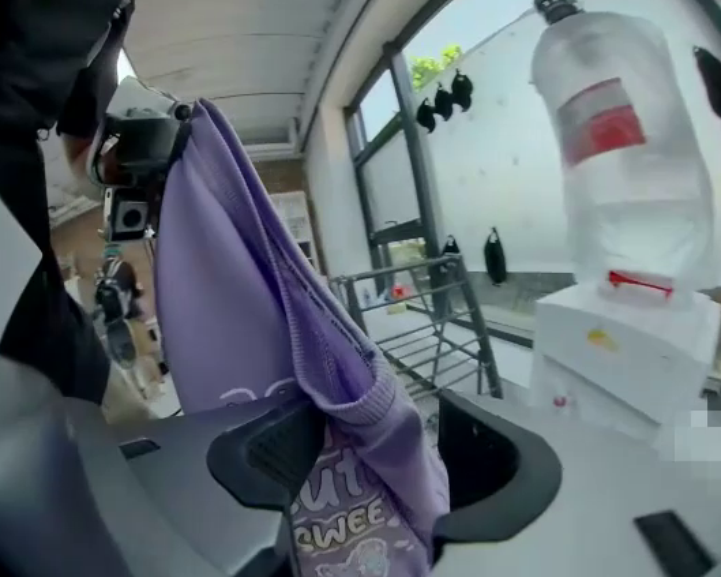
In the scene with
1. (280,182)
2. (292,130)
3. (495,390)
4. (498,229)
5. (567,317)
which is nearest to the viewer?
(567,317)

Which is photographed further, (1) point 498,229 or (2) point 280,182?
(2) point 280,182

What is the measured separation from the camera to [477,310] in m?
0.69

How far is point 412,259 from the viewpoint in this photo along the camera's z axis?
168.0 centimetres

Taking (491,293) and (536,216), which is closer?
(536,216)

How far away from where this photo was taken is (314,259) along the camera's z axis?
9.533 feet

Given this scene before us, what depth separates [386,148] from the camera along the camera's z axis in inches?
61.23

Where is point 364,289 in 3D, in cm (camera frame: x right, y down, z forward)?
(4.4, 1.5, 218.9)

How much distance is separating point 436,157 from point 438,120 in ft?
0.79

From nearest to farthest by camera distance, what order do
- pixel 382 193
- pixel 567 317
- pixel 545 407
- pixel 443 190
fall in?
1. pixel 567 317
2. pixel 545 407
3. pixel 443 190
4. pixel 382 193

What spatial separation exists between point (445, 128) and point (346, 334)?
145.3 cm

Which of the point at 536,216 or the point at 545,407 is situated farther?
the point at 536,216

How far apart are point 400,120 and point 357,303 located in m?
1.47

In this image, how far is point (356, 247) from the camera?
2158mm

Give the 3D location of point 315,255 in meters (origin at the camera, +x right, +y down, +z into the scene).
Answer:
(-0.642, -0.466, 2.908)

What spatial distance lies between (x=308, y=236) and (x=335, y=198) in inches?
38.04

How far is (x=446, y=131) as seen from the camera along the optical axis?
1.02 m

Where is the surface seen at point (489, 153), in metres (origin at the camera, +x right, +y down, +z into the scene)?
(0.649, -0.699, 0.832)

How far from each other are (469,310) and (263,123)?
3.29m

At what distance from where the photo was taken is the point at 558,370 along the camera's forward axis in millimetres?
263

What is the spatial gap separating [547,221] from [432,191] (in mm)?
749

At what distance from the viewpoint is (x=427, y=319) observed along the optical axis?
5.085 feet

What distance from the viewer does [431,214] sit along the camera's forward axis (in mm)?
1274
